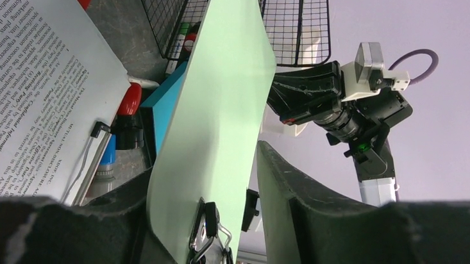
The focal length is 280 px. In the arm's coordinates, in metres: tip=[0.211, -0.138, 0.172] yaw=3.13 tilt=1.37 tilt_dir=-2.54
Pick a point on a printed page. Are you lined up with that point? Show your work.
Printed page: pixel (40, 84)
Going straight down, the gripper lands at: (23, 126)
Offset right in the picture: about 0.015 m
Offset up in the picture: about 0.025 m
Picture right, in the arm's axes = (cos(yaw), sin(yaw)) = (cos(3.13), sin(3.13)) = (-1.000, 0.012)
Picture up, in the arm's axes = (-sin(yaw), cos(yaw)) = (-0.012, -1.000)
Move = offset right * picture right + offset up * picture up = 0.015 * (-1.000, 0.012) + 0.025 * (-0.012, -1.000) = (-0.015, -0.025) m
Goal = tip + move = (0.211, -0.138) + (-0.015, -0.025) = (0.196, -0.163) m
Length of the move = sqrt((-0.015)^2 + (-0.025)^2) = 0.029 m
Lined up (within 0.02 m)? 0.029 >= 0.02, so no
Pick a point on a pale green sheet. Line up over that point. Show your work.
Pale green sheet: pixel (193, 157)
Going straight down, the gripper lands at: (23, 126)
Offset right in the picture: about -0.045 m (as if seen from straight overhead; perspective puts the point's pixel right of the landing spot)
Offset up in the picture: about 0.014 m (as if seen from straight overhead; perspective puts the point's pixel below the landing spot)
Picture right, in the arm's axes = (cos(yaw), sin(yaw)) = (cos(3.13), sin(3.13)) = (-1.000, 0.012)
Picture up, in the arm's axes = (-sin(yaw), cos(yaw)) = (-0.012, -1.000)
Move = offset right * picture right + offset up * picture up = -0.045 * (-1.000, 0.012) + 0.014 * (-0.012, -1.000) = (0.045, -0.015) m
Goal = tip + move = (0.211, -0.138) + (0.045, -0.015) = (0.256, -0.153) m
Length of the move = sqrt(0.045^2 + (-0.015)^2) = 0.047 m
Lined up before moving (within 0.02 m)? 0.047 >= 0.02, so no
